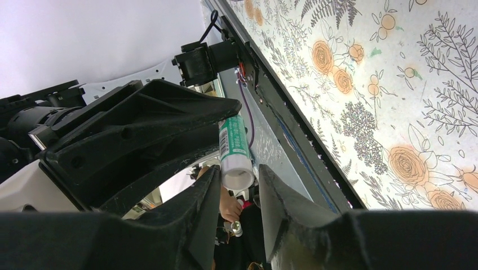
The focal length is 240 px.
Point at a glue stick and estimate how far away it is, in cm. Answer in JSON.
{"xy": [236, 164], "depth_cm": 14.0}
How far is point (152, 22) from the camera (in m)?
0.74
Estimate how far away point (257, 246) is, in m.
1.12
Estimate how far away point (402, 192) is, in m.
0.24
